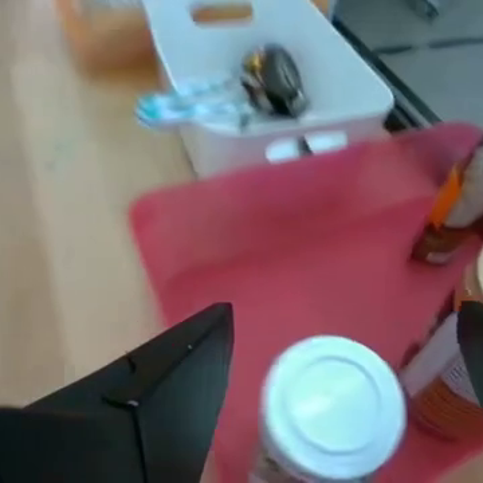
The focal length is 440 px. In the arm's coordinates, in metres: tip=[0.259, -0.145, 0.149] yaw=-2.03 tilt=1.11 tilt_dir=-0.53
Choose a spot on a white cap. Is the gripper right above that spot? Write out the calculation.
White cap: pixel (332, 395)
Where the gripper would land: (319, 384)
Offset right in the picture ≈ 0.004 m
Offset up in the picture ≈ -0.002 m
Picture right, in the arm's axes = (cos(yaw), sin(yaw)) = (cos(-2.03), sin(-2.03)) = (-0.443, -0.896)
Picture up, in the arm's axes = (-sin(yaw), cos(yaw)) = (0.896, -0.443)
Move = offset right × picture right + offset up × picture up = 0.004 × (-0.443, -0.896) + (-0.002) × (0.896, -0.443) = (-0.004, -0.003) m
New position = tip + move = (0.259, -0.145) + (-0.004, -0.003) = (0.255, -0.148) m
Length of the move = √((-0.004)² + (-0.003)²) = 0.005 m
Lined up (within 0.02 m)? 0.005 < 0.02, so yes
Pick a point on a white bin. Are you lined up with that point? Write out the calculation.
White bin: pixel (203, 48)
Where the gripper would land: (319, 384)
Offset right in the picture ≈ -0.091 m
Offset up in the picture ≈ 0.339 m
Picture right, in the arm's axes = (cos(yaw), sin(yaw)) = (cos(-2.03), sin(-2.03)) = (-0.443, -0.896)
Picture up, in the arm's axes = (-sin(yaw), cos(yaw)) = (0.896, -0.443)
Move = offset right × picture right + offset up × picture up = -0.091 × (-0.443, -0.896) + 0.339 × (0.896, -0.443) = (0.344, -0.069) m
New position = tip + move = (0.259, -0.145) + (0.344, -0.069) = (0.603, -0.214) m
Length of the move = √(0.344² + (-0.069)²) = 0.351 m
Lined up (within 0.02 m)? 0.351 ≥ 0.02, so no
